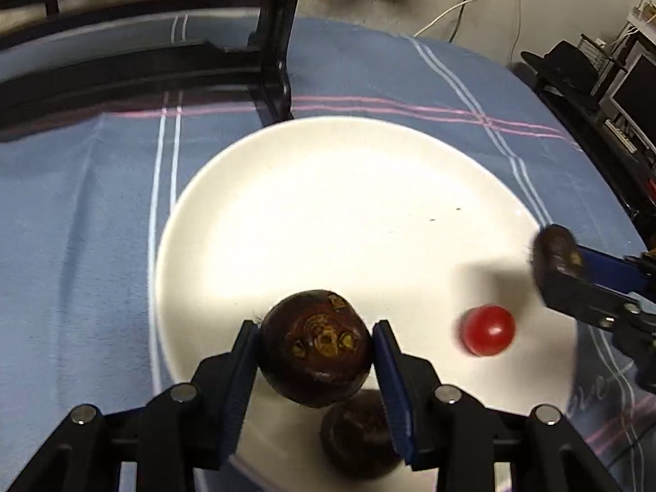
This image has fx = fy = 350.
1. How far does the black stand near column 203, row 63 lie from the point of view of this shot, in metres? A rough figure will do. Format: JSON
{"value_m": 0.24}
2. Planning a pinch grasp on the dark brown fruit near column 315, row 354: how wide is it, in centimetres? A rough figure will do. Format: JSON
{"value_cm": 4}
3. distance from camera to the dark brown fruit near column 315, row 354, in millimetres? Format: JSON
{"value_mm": 104}
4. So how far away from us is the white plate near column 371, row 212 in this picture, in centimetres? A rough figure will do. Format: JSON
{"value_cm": 23}
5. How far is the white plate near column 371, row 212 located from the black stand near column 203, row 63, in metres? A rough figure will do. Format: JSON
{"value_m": 0.17}
